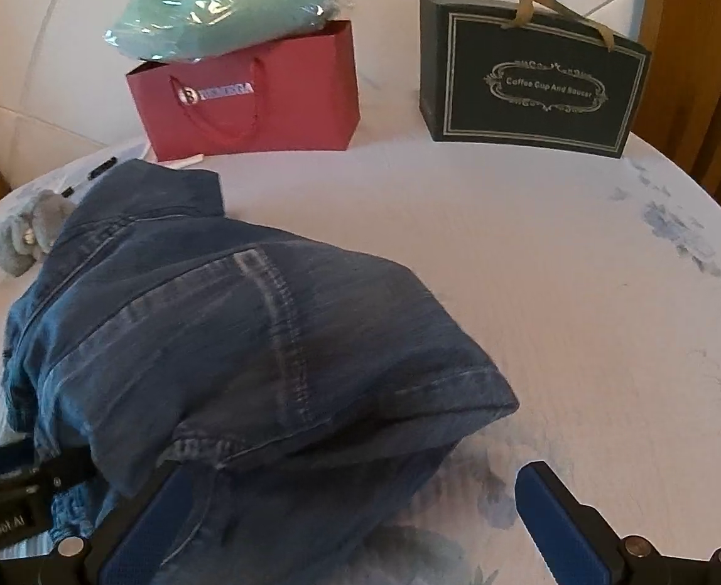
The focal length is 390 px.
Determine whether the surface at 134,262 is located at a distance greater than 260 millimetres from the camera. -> Nope.
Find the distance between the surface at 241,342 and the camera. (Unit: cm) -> Around 19.2 centimetres.
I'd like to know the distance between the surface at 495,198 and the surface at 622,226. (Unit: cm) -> Around 14.8 centimetres.
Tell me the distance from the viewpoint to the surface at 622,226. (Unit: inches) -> Around 13.6 inches.
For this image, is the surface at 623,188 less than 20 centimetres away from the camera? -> Nope.
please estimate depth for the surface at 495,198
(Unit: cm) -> Around 37.1 centimetres.
